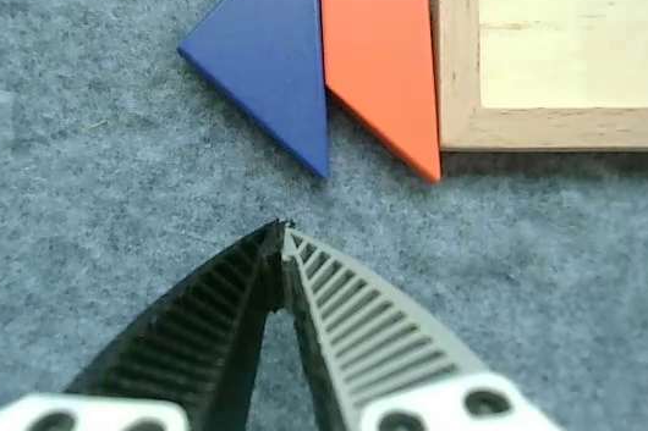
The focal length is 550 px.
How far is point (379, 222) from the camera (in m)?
0.13
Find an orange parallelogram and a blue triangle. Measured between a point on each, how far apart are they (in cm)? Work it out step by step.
Orange parallelogram: at (377, 36), depth ≈ 12.7 cm
Blue triangle: at (257, 44), depth ≈ 12.7 cm
Difference in the image plane ≈ 2.8 cm
Depth difference = 12.7 − 12.7 = 0.0 cm
Distance = √(difference in the image plane² + depth difference²) = √(2.8² + 0.0²) = 2.8 cm
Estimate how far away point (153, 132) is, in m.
0.14
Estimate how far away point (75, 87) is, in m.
0.14
